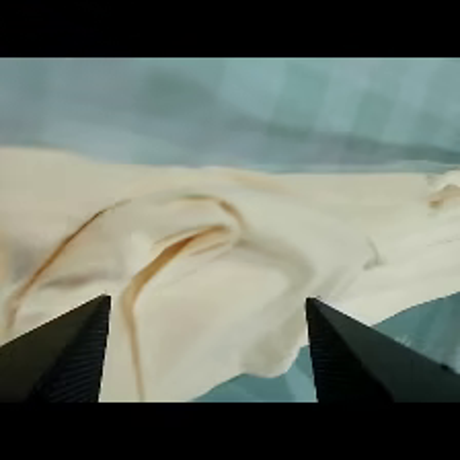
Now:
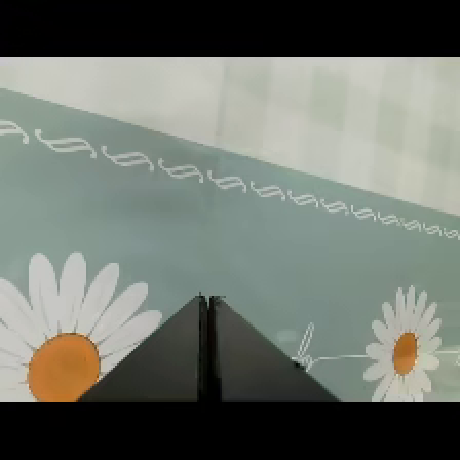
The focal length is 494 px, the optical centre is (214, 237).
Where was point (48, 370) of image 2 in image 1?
out of view
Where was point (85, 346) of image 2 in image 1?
out of view
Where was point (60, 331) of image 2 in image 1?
out of view
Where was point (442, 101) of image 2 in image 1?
out of view
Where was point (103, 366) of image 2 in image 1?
out of view
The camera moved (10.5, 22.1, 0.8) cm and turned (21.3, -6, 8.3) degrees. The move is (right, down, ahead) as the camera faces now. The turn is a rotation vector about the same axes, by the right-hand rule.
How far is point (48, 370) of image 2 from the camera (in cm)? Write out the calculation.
Same point in image 1: out of view, so can't triangulate
Depth by eye ≈ 24.5 cm
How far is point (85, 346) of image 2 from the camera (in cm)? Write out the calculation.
Same point in image 1: out of view, so can't triangulate
Depth by eye ≈ 25.7 cm
